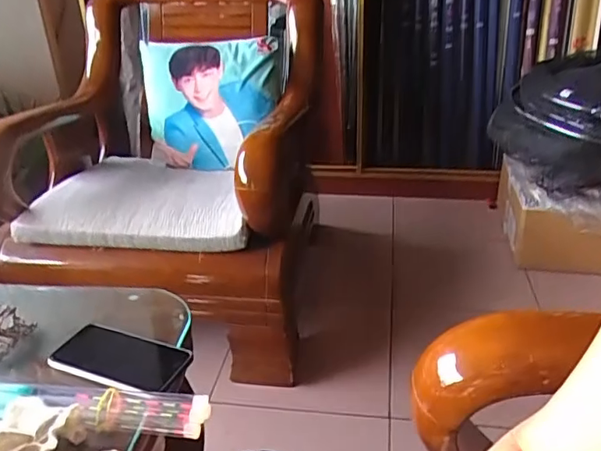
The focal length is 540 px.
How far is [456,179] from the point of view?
2.03 meters

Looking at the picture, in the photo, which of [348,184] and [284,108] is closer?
[284,108]

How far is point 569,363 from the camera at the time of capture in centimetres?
50.3

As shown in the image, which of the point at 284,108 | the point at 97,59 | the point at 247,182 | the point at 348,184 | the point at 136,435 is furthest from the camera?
the point at 348,184

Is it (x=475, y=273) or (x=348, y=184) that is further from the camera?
(x=348, y=184)

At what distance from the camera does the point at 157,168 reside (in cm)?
153.3

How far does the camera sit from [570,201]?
1.44 meters

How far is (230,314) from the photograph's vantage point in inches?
47.46

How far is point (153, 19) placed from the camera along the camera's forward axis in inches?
64.65

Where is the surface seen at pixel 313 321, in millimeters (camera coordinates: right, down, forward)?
(36, 258, 1440)

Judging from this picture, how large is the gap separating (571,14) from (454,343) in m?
1.65

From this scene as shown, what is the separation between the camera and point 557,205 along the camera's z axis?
1.45 meters

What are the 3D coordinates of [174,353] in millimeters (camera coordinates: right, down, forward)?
(-153, 156, 664)

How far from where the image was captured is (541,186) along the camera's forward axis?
56.28 inches

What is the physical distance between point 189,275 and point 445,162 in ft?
3.92

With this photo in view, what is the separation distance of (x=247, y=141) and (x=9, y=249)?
601 millimetres

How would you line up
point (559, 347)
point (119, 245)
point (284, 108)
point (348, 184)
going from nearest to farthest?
point (559, 347)
point (119, 245)
point (284, 108)
point (348, 184)

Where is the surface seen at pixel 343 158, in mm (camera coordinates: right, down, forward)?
(184, -285, 2293)

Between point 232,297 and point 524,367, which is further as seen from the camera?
point 232,297

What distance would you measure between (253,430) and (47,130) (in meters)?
0.88

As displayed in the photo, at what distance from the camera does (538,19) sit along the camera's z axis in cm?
178.2

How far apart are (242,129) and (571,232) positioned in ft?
3.07

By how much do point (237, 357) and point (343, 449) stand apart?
1.027ft
